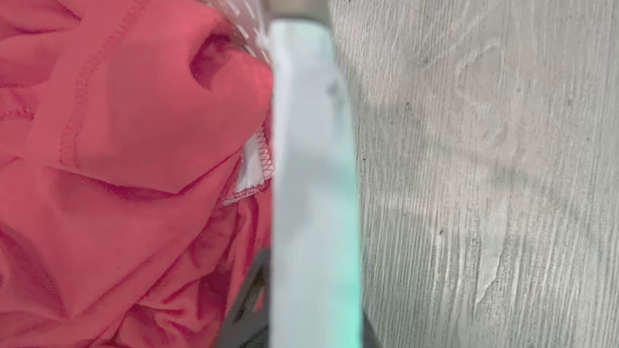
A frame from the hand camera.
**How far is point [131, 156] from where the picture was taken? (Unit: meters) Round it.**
0.13 meters.

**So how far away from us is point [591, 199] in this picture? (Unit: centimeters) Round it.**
26 centimeters.

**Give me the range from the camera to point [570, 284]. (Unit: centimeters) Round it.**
26 centimeters.

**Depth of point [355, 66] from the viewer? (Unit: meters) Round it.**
0.27 meters.

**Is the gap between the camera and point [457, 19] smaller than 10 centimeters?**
No.

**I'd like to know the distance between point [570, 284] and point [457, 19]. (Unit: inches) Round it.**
7 inches.

